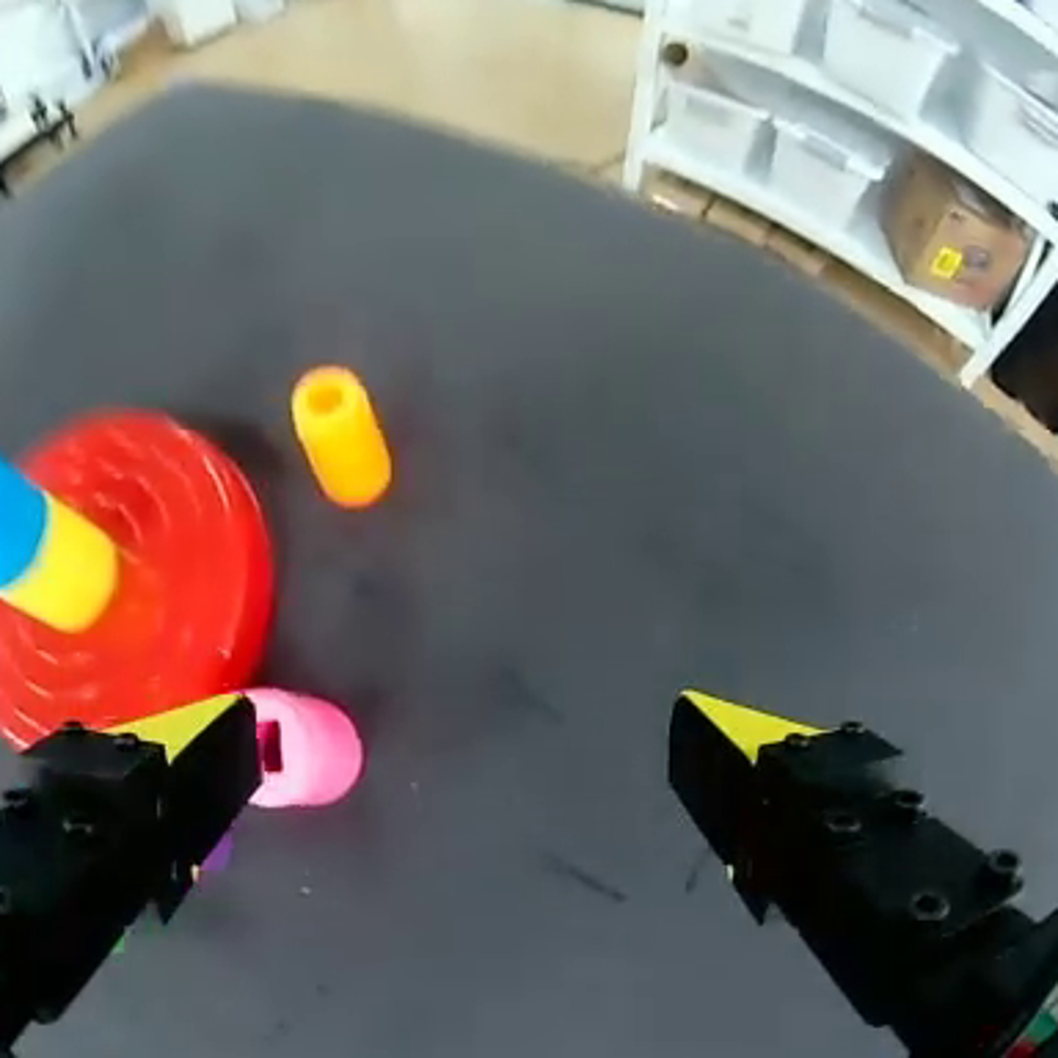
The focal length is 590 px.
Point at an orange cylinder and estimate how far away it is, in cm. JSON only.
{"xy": [334, 414], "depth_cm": 19.8}
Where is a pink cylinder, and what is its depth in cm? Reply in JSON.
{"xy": [320, 745], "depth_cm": 16.0}
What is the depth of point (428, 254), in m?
0.308
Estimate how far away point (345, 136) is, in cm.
37.6
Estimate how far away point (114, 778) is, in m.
0.065
